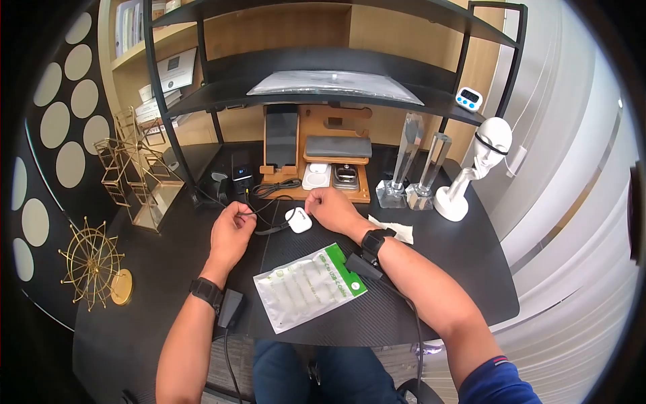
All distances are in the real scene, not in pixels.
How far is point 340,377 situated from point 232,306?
13.96 inches

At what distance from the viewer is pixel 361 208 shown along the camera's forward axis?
1.601ft

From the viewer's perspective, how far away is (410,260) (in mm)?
307

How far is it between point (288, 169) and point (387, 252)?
0.956ft

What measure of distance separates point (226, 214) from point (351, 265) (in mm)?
250

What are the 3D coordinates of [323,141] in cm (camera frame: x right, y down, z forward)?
(-1.3, -17.2, 47.5)

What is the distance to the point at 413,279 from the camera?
298mm

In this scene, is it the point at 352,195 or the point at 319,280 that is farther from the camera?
the point at 352,195

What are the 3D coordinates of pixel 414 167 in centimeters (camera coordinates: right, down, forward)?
(24.7, -13.2, 54.8)

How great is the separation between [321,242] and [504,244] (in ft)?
1.612

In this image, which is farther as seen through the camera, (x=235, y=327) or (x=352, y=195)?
(x=352, y=195)

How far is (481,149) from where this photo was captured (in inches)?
13.08

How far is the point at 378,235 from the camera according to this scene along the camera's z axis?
0.336 meters

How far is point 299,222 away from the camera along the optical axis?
1.380 feet

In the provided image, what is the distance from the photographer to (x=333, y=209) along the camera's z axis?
37.6cm

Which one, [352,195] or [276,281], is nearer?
[276,281]

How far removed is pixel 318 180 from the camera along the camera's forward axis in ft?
1.607

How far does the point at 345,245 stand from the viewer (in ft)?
1.329

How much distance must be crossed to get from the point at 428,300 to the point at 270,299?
25.7 centimetres

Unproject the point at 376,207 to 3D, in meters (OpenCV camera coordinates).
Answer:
(0.114, -0.015, 0.485)

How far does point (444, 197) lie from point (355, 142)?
269 mm
